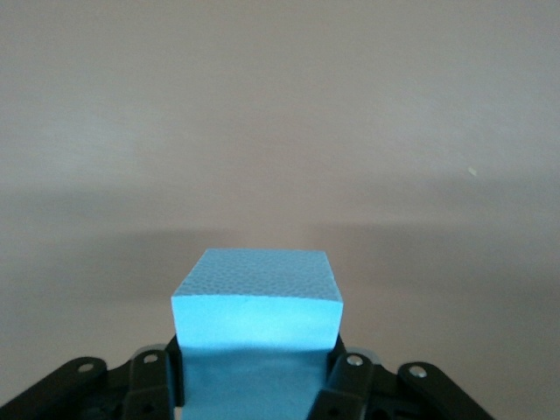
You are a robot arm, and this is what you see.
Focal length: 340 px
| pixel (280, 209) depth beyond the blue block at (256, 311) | 220 millimetres. |
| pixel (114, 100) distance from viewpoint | 321 millimetres. |
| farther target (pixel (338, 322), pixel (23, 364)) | Pixel (23, 364). |
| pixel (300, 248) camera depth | 339 millimetres. |
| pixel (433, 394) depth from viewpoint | 97 millimetres. |
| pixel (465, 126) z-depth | 325 millimetres. |
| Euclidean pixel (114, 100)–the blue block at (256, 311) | 293 millimetres. |
